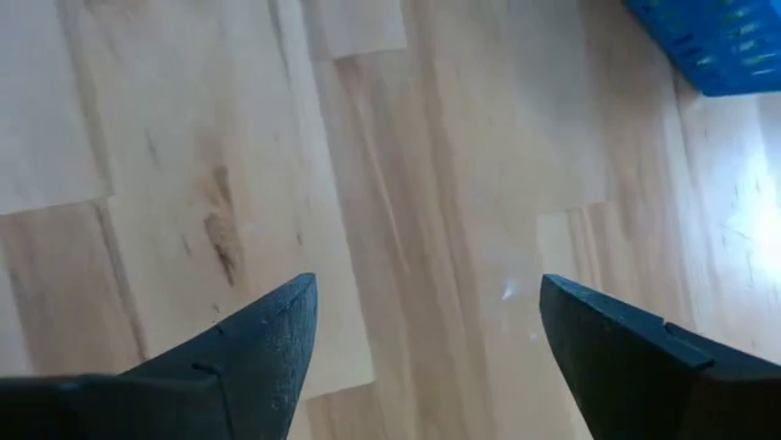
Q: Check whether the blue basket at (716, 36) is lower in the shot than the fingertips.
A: no
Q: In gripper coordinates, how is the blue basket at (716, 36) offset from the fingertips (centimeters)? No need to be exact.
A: right: 13; up: 7; forward: 9
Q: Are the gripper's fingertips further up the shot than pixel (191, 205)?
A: no
